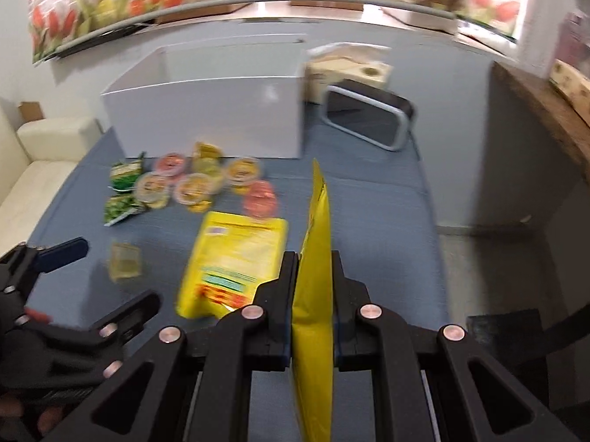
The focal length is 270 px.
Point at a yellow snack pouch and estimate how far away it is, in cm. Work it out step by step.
Pixel: (316, 304)
Opposite edges: (291, 308), (333, 308)
Apparent span = 333 - 291 = 42 px
Real span ~ 1.3 cm
Distance = focal length * real span / apparent span = 270 * 1.3 / 42 = 8.4 cm
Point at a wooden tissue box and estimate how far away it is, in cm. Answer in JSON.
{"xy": [348, 71], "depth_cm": 40.7}
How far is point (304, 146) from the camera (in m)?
0.384
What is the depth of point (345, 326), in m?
0.070
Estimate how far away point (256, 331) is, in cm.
7.1
